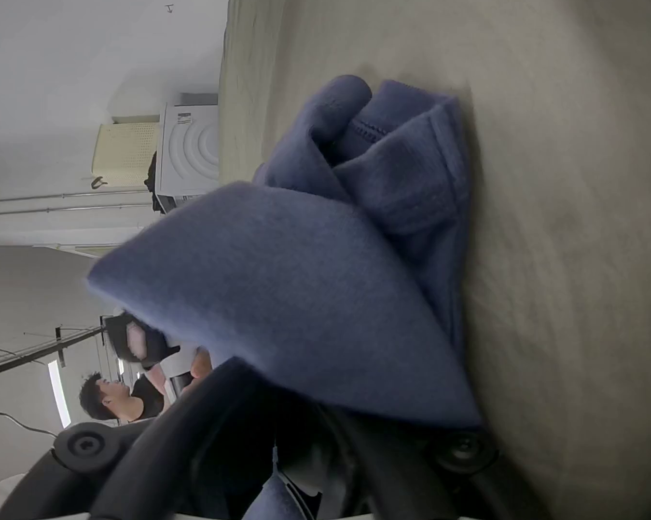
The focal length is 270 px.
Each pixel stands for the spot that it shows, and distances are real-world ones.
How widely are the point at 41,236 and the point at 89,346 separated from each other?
9.290 ft

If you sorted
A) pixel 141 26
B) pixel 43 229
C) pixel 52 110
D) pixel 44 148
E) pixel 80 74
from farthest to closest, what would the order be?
pixel 43 229
pixel 44 148
pixel 52 110
pixel 80 74
pixel 141 26

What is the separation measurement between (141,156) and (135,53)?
653 mm

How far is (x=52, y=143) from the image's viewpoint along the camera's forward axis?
49.50 inches

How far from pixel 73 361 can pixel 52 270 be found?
1701 millimetres

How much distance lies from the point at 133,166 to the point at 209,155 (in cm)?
55.7

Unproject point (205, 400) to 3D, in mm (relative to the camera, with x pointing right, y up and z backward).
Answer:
(-29, -39, -62)

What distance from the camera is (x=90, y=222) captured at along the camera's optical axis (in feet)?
5.53

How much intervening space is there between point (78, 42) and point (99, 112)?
65.4 cm

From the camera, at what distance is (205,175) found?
1241mm

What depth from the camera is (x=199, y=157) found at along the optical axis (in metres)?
1.24

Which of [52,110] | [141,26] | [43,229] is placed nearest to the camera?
[141,26]

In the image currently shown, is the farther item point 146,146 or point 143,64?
point 146,146

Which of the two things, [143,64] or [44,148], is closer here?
[143,64]

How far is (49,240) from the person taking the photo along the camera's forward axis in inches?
69.72

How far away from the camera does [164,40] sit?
839 mm

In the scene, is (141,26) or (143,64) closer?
(141,26)

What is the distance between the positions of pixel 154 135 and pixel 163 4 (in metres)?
0.90

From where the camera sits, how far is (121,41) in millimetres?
734

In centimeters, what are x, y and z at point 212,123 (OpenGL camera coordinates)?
(-60.9, 75.1, -128.4)

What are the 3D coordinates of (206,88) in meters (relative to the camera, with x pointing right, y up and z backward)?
(-0.679, 1.009, -1.291)

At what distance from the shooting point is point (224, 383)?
0.07 m

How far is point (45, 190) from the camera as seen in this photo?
1.48 m
